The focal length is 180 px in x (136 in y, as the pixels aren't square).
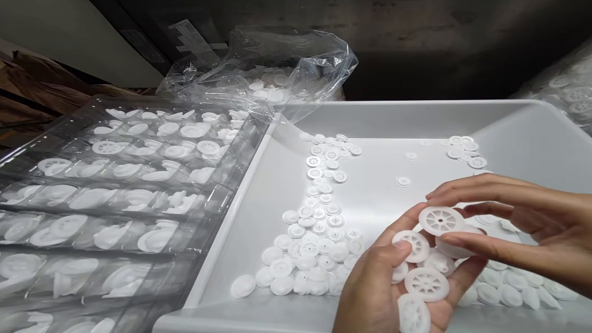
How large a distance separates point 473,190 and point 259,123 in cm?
33.1

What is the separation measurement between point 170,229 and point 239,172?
113mm

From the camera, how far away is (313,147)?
1.265 feet

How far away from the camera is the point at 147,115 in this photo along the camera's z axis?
14.71 inches

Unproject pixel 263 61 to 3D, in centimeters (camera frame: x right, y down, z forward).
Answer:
(-5.3, -25.0, 36.3)

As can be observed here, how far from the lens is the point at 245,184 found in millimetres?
273

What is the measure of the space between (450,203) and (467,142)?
0.340 metres

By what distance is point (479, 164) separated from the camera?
0.927ft

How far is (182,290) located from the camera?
0.627ft

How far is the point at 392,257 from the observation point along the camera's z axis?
3.89 inches

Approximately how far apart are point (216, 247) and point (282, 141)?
0.232 m

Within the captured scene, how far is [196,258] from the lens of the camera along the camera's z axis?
0.689 feet

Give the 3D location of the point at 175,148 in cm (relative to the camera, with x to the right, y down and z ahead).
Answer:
(-16.2, -3.2, 29.8)

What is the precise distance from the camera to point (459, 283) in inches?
3.94

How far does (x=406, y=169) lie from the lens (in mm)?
311

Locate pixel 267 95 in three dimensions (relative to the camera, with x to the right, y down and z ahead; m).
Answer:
(-0.047, -0.172, 0.362)
